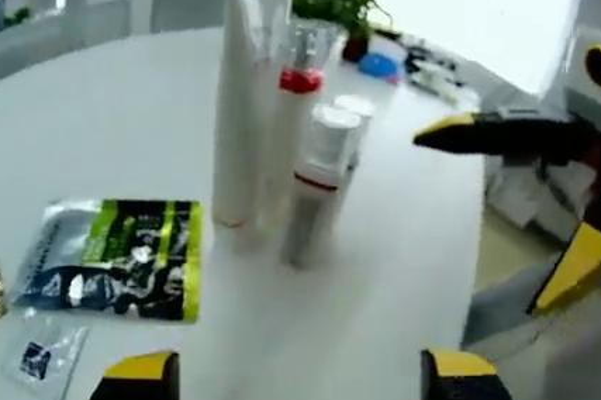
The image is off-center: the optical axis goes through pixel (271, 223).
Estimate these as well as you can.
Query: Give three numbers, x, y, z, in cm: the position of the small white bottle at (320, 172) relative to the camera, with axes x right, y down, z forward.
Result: [1.7, -3.1, 16.8]
